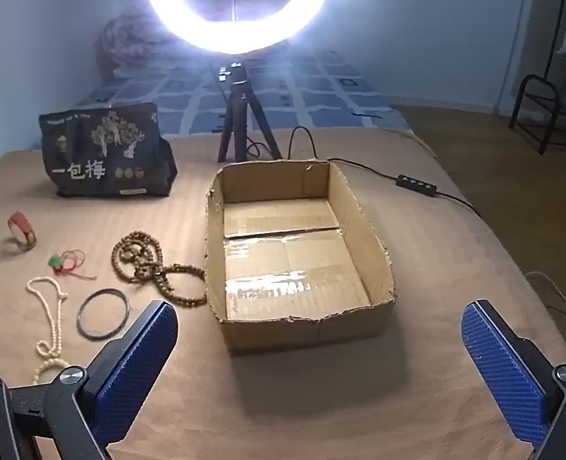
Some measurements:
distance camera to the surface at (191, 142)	65.6 centimetres
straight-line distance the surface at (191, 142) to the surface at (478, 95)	186.9 centimetres
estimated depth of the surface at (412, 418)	25.8 centimetres
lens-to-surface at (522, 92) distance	146.2 centimetres
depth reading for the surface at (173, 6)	37.6 centimetres
